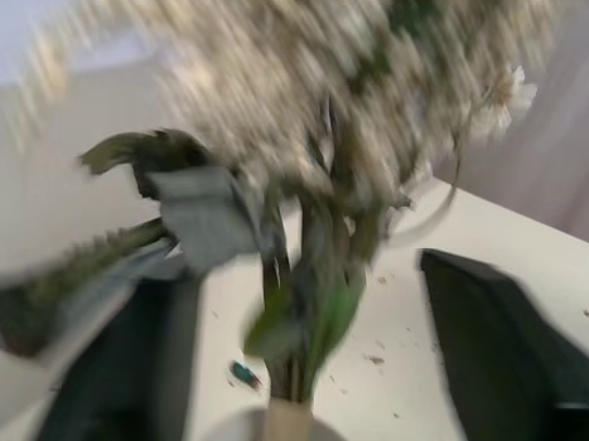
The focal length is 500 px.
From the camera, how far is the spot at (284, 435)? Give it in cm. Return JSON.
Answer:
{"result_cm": 12.5}
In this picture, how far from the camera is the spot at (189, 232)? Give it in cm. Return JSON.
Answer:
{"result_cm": 8.4}
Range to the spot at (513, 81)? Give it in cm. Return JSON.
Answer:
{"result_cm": 9.2}
